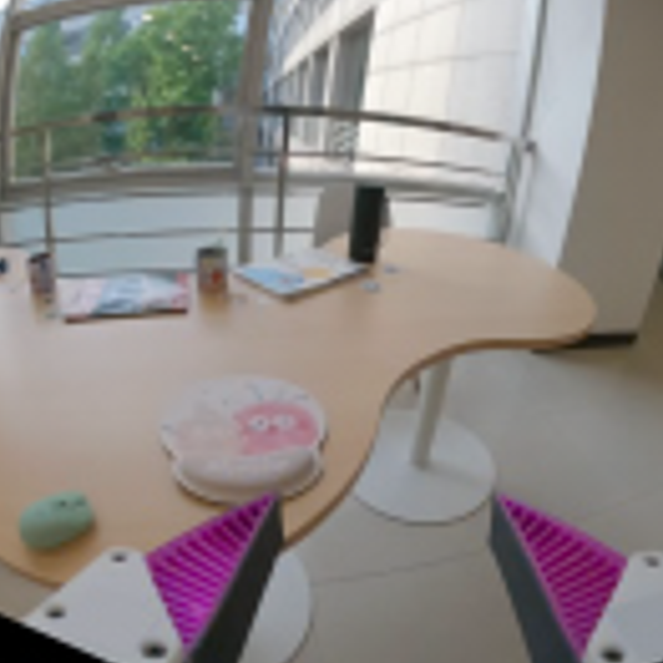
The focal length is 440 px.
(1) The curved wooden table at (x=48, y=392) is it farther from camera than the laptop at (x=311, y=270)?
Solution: No.
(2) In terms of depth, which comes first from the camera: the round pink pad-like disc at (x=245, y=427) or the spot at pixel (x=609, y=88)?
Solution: The round pink pad-like disc at (x=245, y=427).
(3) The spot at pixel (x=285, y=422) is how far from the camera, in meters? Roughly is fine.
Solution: ~0.59 m.
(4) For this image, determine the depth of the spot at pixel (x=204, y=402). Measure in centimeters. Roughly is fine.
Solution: ~61 cm.
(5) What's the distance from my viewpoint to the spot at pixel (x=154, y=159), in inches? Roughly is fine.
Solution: ~81 in.
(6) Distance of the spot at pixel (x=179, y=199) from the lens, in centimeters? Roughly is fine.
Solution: ~216 cm.
